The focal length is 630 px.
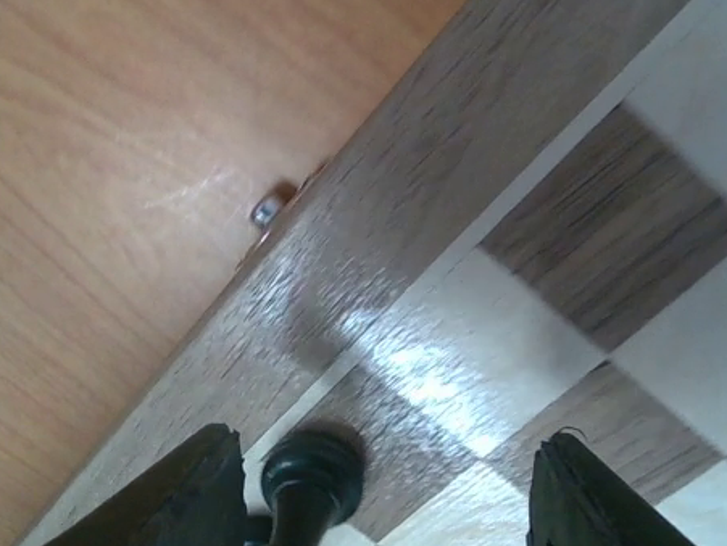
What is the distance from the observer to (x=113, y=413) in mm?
158

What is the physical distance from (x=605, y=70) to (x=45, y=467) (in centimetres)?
16.4

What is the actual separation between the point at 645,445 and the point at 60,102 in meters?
0.129

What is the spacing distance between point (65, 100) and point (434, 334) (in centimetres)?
8.6

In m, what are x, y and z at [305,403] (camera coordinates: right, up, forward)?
(-0.011, -0.024, 0.118)

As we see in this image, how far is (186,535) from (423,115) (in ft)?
0.209

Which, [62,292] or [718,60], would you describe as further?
[62,292]

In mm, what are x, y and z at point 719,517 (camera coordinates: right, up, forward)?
(65, -45, 115)

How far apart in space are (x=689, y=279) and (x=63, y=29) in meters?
0.121

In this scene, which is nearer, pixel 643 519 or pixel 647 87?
pixel 643 519

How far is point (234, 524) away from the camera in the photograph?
91 millimetres

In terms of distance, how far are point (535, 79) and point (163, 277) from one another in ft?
0.297

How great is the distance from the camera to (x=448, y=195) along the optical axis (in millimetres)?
97

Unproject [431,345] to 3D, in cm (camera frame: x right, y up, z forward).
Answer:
(1.2, -1.2, 10.9)

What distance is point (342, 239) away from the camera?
4.07 inches

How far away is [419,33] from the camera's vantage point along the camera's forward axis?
4.36 inches

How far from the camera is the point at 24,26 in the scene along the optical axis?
121mm

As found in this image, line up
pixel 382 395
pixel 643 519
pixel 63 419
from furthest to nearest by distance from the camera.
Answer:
pixel 63 419 > pixel 382 395 > pixel 643 519

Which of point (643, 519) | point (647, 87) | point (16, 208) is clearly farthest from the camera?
point (16, 208)

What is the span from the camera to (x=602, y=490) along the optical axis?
72 millimetres

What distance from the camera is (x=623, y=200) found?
93 mm

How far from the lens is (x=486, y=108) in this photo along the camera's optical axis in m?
0.091

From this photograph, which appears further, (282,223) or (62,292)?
(62,292)
